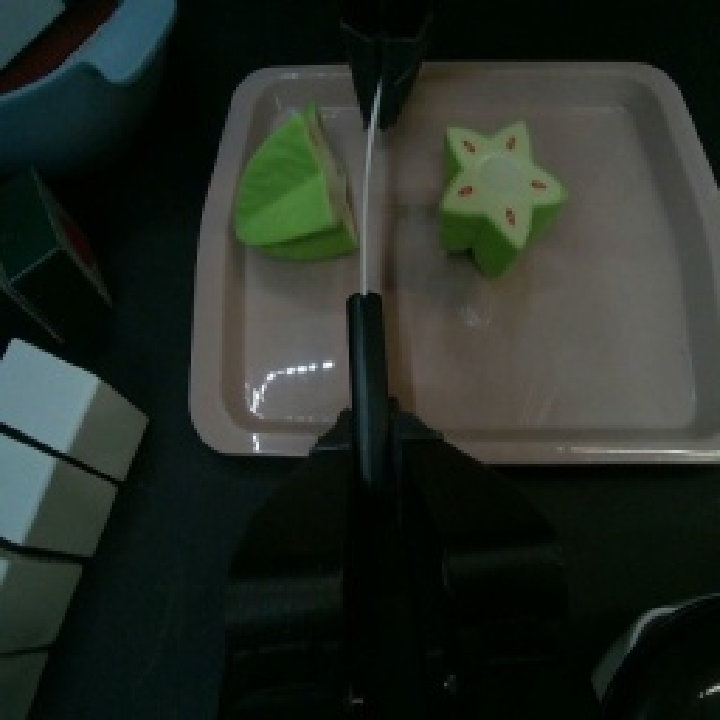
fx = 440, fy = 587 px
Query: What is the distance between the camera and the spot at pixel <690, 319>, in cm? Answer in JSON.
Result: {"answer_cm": 17.3}
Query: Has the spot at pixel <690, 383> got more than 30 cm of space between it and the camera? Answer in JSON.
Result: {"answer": false}
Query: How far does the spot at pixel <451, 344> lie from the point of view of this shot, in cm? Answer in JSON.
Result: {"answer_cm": 17.9}
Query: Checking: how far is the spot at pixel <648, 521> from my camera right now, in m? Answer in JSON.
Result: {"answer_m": 0.158}
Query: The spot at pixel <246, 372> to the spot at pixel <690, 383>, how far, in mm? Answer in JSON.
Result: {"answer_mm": 173}
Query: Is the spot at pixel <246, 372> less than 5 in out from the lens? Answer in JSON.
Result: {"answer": false}
